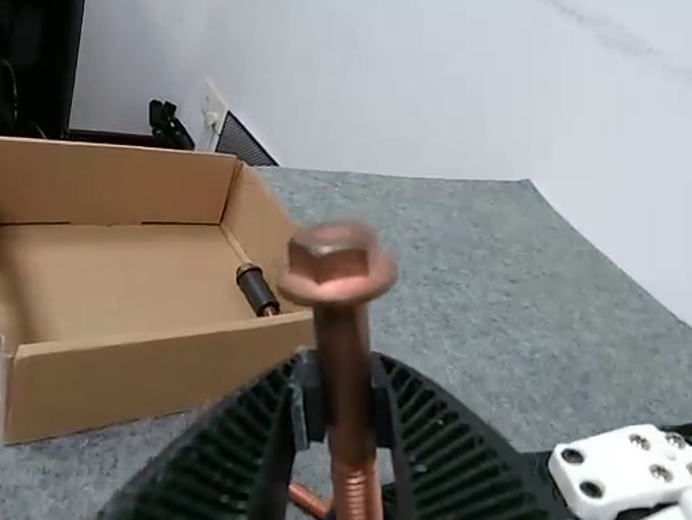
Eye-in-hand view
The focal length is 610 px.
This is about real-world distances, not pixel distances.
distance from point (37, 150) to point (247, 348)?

216mm

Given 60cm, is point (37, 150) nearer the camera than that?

yes

